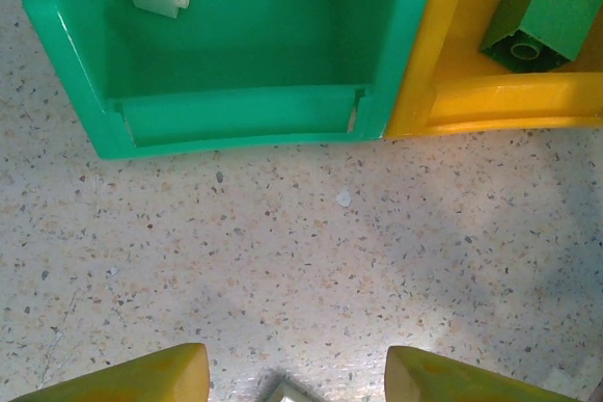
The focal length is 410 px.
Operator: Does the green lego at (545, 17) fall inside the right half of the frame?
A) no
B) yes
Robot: B
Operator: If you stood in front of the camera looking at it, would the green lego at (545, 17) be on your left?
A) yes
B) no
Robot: A
